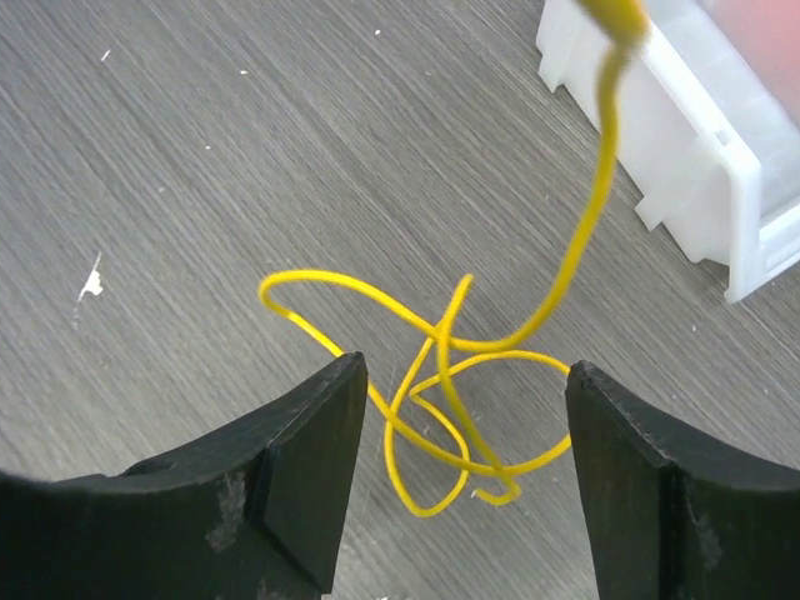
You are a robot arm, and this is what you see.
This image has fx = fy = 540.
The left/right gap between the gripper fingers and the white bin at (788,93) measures 6.8 inches to the right.
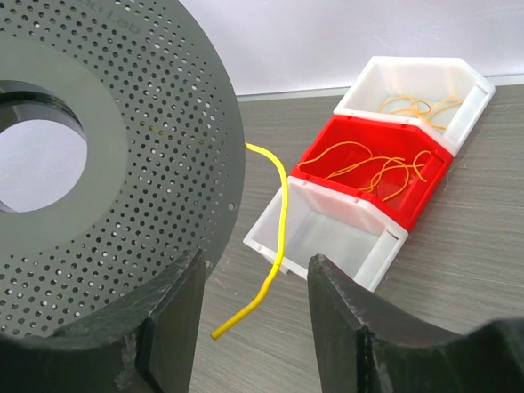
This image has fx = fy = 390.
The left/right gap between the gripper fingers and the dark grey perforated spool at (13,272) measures 3.8 inches to the left.
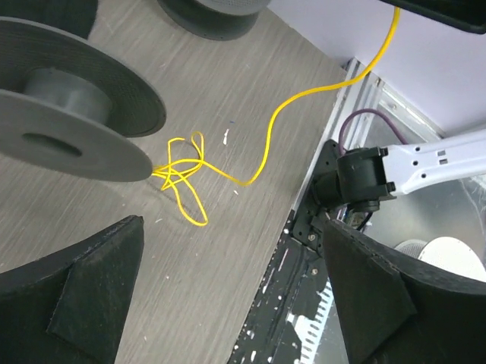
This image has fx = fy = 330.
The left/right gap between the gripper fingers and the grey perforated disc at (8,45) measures 7.7 inches to the left.
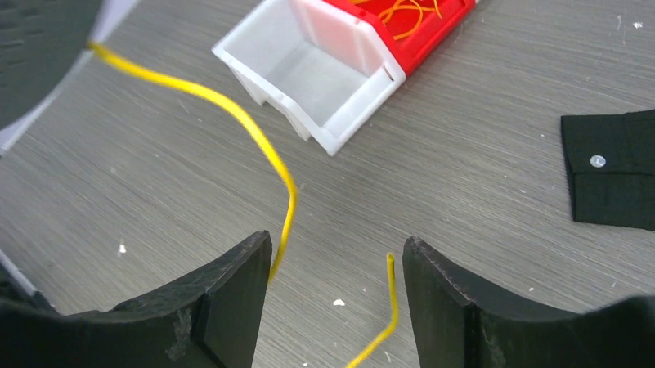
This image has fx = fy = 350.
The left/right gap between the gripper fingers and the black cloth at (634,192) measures 10.1 inches to the right.
